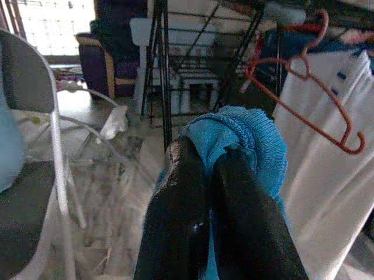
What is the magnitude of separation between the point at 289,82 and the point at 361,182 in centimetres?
30.9

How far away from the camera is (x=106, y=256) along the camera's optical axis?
2.674 feet

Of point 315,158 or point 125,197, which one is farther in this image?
point 125,197

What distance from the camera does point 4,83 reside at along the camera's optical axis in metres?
0.52

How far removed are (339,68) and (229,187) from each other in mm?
620

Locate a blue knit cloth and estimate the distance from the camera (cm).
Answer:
(239, 137), 8.5 cm

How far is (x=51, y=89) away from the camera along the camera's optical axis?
21.82 inches

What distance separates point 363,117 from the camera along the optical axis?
0.54m

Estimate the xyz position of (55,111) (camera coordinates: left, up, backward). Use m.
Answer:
(0.320, 0.067, -0.564)

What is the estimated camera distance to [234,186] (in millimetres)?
66

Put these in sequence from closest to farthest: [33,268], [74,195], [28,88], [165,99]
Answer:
1. [33,268]
2. [28,88]
3. [74,195]
4. [165,99]

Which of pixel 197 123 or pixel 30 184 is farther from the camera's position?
pixel 30 184

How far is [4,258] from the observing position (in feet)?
1.36

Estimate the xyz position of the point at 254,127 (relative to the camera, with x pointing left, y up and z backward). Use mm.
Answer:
(-25, 4, -91)

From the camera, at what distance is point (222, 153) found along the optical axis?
0.08 meters

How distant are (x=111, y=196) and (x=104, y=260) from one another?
283 millimetres

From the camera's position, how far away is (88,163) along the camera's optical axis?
117.0cm

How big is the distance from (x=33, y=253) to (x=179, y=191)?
1.647 ft
